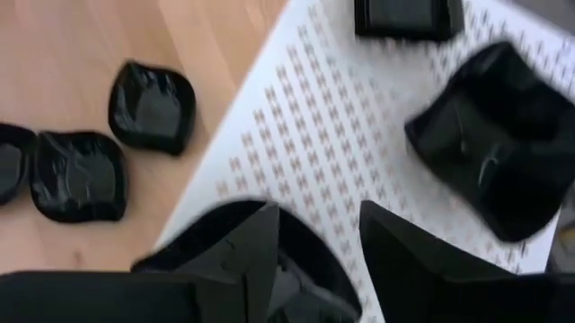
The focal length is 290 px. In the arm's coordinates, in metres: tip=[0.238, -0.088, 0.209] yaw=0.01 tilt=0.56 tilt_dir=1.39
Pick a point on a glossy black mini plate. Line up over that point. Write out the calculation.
Glossy black mini plate: pixel (16, 137)
Spot straight below the gripper: (294, 215)
Error right in the picture: about -0.246 m
Error up in the picture: about 0.071 m
Picture right, in the arm's axes = (cos(yaw), sin(yaw)) = (cos(0.01), sin(0.01)) = (1.000, 0.010)
Picture up, in the arm's axes = (-sin(yaw), cos(yaw)) = (-0.010, 1.000)
Move = error right * picture right + error up * picture up = -0.246 * (1.000, 0.010) + 0.071 * (-0.010, 1.000) = (-0.247, 0.069) m
Goal = tip + move = (0.238, -0.088) + (-0.247, 0.069) = (-0.009, -0.019) m
Distance to move = sqrt((-0.247)^2 + 0.069^2) = 0.256 m
Lined up before moving (within 0.02 m)? 0.256 >= 0.02, so no
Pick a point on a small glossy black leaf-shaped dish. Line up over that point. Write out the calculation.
Small glossy black leaf-shaped dish: pixel (153, 97)
Spot straight below the gripper: (294, 215)
Error right in the picture: about -0.128 m
Error up in the picture: about 0.118 m
Picture right, in the arm's axes = (cos(yaw), sin(yaw)) = (cos(0.01), sin(0.01)) = (1.000, 0.010)
Picture up, in the arm's axes = (-sin(yaw), cos(yaw)) = (-0.010, 1.000)
Move = error right * picture right + error up * picture up = -0.128 * (1.000, 0.010) + 0.118 * (-0.010, 1.000) = (-0.129, 0.117) m
Goal = tip + move = (0.238, -0.088) + (-0.129, 0.117) = (0.109, 0.029) m
Distance to move = sqrt((-0.129)^2 + 0.117^2) = 0.174 m
Lined up before moving (within 0.02 m)? 0.174 >= 0.02, so no
